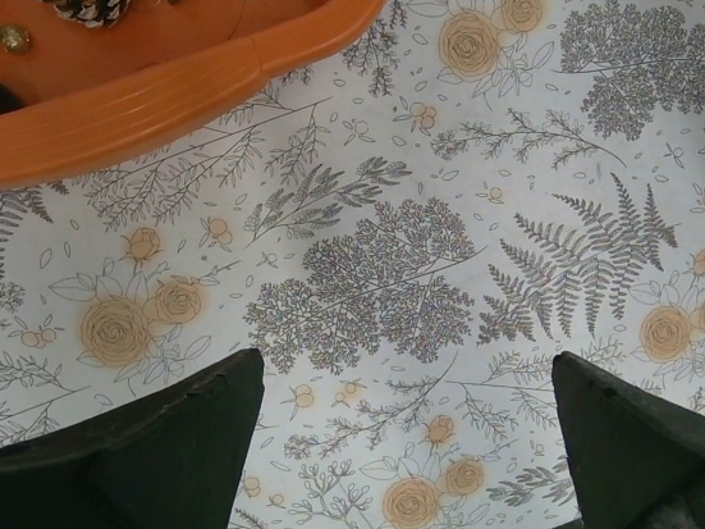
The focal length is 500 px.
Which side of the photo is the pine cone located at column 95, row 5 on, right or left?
Left.
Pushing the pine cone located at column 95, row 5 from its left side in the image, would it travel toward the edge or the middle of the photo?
The middle.
